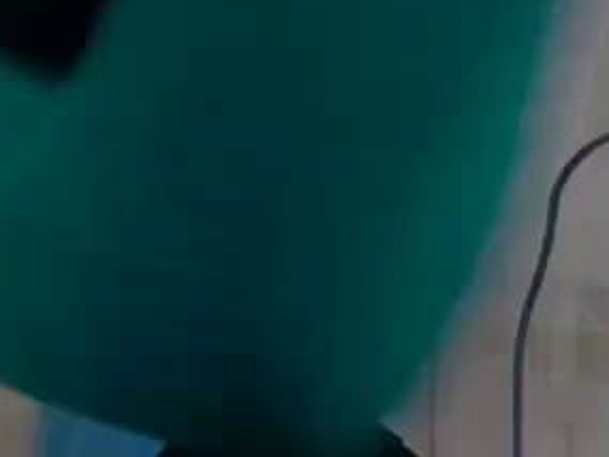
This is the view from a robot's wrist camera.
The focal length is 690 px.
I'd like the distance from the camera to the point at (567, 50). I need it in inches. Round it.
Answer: From the viewpoint of this photo, the point at (567, 50) is 13 inches away.
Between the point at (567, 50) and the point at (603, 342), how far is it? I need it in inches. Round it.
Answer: The distance separating the point at (603, 342) and the point at (567, 50) is roughly 5 inches.
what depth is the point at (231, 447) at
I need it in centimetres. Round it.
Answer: The point at (231, 447) is at a depth of 7 centimetres.
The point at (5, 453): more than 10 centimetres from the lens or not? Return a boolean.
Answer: true
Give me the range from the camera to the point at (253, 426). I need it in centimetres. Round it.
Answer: Seen from the camera, the point at (253, 426) lies at a depth of 8 centimetres.
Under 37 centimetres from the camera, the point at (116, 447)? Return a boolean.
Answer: true
